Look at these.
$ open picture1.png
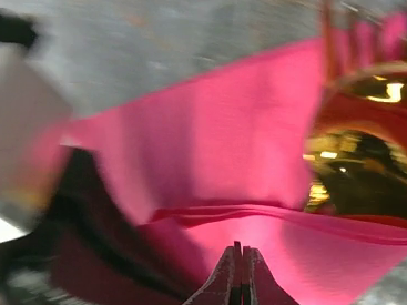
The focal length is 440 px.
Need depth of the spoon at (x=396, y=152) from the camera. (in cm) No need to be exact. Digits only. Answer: 10
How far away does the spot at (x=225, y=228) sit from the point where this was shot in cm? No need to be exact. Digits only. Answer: 17
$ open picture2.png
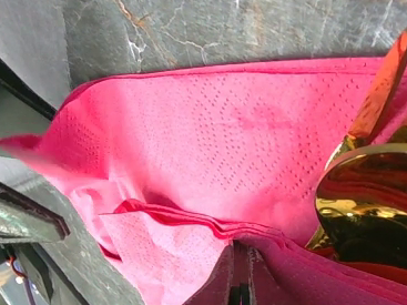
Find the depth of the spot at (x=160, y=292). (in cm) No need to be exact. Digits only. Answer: 20
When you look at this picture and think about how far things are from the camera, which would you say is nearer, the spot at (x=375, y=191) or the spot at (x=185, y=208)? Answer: spot at (x=375, y=191)
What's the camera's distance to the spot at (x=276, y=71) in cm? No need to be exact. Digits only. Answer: 11
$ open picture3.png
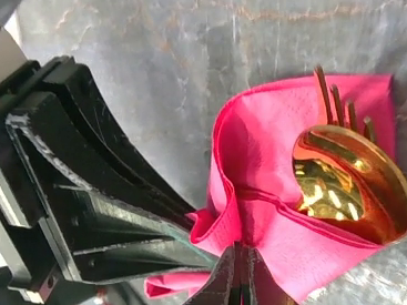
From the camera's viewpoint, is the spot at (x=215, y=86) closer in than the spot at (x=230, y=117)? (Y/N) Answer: N
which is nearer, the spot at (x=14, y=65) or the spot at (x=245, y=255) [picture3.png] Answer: spot at (x=245, y=255)
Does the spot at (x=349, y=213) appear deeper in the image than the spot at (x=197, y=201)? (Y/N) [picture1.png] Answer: N
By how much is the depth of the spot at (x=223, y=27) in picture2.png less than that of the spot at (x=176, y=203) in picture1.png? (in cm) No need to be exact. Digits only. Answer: 9
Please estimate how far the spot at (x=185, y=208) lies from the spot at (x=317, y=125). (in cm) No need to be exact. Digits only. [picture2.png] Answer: 7
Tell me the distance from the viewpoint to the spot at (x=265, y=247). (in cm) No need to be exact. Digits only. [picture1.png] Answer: 16
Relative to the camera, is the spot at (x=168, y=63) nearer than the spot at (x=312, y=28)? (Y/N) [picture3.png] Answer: N
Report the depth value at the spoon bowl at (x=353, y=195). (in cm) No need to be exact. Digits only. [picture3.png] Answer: 13
